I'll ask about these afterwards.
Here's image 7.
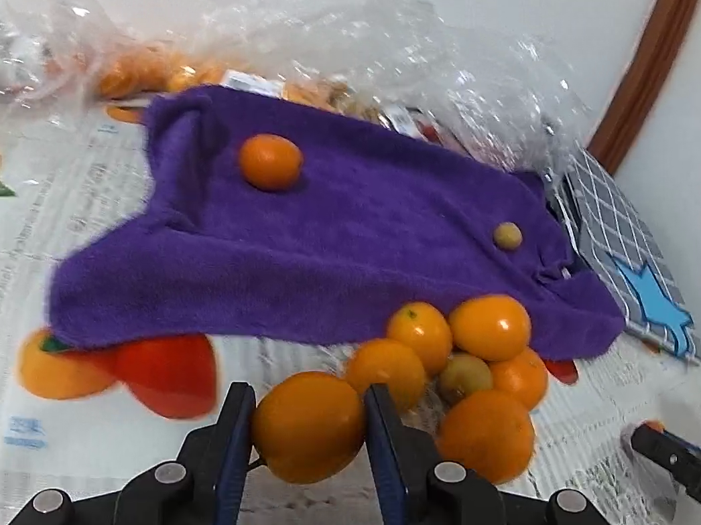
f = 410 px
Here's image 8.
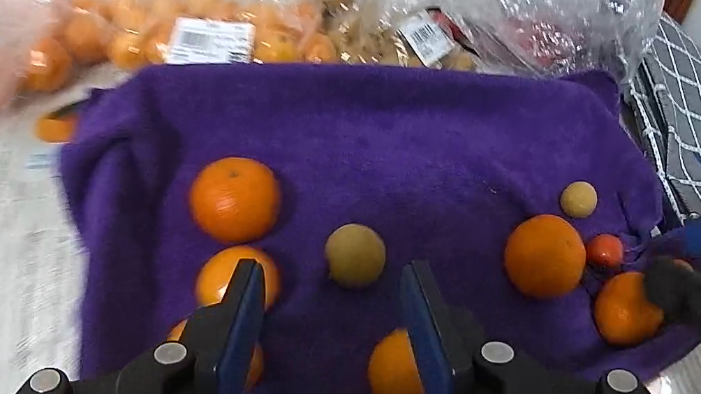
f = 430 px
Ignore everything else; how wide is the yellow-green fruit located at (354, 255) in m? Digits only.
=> 0.027
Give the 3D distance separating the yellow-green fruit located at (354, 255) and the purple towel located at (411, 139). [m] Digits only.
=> 0.108
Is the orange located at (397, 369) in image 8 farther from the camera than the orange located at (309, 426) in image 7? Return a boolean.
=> true
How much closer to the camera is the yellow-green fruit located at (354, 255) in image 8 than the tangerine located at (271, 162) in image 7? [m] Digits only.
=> 0.065
